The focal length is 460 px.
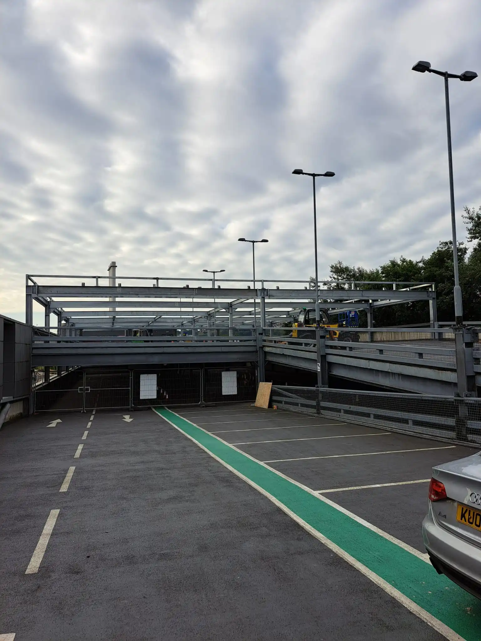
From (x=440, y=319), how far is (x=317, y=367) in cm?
2699

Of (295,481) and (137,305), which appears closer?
(295,481)

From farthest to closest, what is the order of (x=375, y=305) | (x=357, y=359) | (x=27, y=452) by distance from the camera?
(x=375, y=305) → (x=357, y=359) → (x=27, y=452)

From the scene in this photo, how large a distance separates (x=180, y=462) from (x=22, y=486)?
129 inches

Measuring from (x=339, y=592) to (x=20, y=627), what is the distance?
283 centimetres

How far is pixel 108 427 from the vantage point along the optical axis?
17.1 metres

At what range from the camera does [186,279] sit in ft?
87.1

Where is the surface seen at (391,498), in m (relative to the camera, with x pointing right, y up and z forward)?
(2.40, -2.83, 7.26)

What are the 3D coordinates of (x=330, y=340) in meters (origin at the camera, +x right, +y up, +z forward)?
(3.78, -0.85, 19.12)

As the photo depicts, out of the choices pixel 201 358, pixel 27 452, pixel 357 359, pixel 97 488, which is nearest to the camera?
pixel 97 488

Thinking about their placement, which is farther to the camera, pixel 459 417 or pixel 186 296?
pixel 186 296

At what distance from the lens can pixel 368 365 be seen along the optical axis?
1619 centimetres

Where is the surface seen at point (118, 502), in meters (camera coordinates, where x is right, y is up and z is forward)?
(-1.96, -2.93, 7.33)

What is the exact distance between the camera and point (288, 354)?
74.5 ft

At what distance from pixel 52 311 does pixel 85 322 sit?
8.02m

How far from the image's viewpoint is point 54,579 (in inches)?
186

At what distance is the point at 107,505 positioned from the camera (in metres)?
7.20

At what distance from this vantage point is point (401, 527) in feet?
19.6

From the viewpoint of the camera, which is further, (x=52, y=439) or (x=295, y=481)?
(x=52, y=439)

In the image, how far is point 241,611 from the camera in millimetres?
4020

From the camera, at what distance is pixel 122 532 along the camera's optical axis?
5.98 metres

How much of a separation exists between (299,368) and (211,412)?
465cm

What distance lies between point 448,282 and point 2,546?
4044 centimetres
